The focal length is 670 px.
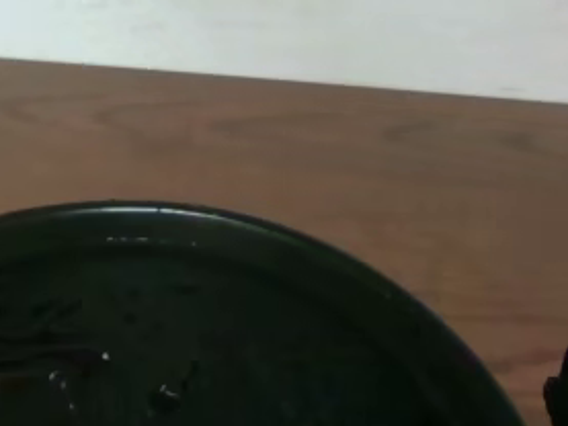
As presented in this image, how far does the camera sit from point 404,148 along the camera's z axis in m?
0.512

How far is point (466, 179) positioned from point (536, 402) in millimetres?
194

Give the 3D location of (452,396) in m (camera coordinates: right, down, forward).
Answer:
(0.071, 0.079, 0.303)

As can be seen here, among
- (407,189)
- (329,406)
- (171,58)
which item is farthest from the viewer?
(171,58)

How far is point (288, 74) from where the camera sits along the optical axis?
2.017ft

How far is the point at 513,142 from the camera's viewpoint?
530mm

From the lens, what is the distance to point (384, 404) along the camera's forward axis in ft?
1.001

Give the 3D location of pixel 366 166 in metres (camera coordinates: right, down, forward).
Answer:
(0.058, -0.034, 0.489)

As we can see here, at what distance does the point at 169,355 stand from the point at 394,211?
0.619 feet

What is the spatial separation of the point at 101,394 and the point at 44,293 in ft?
0.254

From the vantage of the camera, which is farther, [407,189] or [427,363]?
[407,189]

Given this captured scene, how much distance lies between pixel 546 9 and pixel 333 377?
1.282ft

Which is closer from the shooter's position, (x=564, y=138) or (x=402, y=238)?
(x=402, y=238)

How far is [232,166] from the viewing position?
480mm

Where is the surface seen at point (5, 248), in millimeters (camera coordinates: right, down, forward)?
(-159, 21, 366)

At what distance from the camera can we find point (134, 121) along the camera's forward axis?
53.0cm

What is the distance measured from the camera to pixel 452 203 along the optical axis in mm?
452

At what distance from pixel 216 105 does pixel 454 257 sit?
250 millimetres

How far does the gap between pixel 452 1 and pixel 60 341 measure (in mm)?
420

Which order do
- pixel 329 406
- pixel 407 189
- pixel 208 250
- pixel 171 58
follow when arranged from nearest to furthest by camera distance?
pixel 329 406 < pixel 208 250 < pixel 407 189 < pixel 171 58

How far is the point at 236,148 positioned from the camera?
501 millimetres

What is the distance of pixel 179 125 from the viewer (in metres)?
0.530

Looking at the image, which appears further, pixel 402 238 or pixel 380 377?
pixel 402 238
